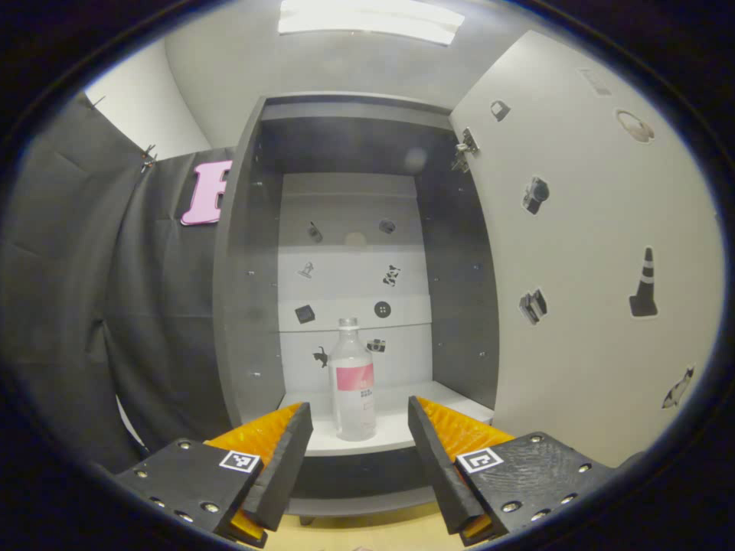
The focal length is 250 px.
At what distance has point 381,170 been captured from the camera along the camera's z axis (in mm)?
614

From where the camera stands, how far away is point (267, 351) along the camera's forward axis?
15.23 inches

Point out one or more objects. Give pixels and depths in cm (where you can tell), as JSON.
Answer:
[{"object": "bottle", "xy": [353, 380], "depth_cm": 28.8}, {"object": "cabinet door", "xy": [583, 253]}]

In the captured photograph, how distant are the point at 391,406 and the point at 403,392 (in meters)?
0.09

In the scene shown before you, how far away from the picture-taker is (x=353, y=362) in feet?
0.97

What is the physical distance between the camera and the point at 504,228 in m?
0.29

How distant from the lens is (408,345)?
1.806 ft

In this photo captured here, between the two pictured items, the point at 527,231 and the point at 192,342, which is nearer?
the point at 527,231

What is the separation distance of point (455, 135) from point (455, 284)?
1.118ft

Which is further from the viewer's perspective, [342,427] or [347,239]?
[347,239]

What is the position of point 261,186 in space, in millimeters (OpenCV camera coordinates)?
(-189, -183, 384)

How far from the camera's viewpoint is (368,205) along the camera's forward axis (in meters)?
0.62

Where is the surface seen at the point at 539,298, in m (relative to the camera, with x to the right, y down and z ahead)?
(0.200, 0.029, 0.233)

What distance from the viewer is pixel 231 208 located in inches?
9.96

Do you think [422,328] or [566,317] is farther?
[422,328]

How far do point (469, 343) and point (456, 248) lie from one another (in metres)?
0.21

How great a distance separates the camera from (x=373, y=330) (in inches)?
21.37

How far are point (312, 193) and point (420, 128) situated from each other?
336 mm
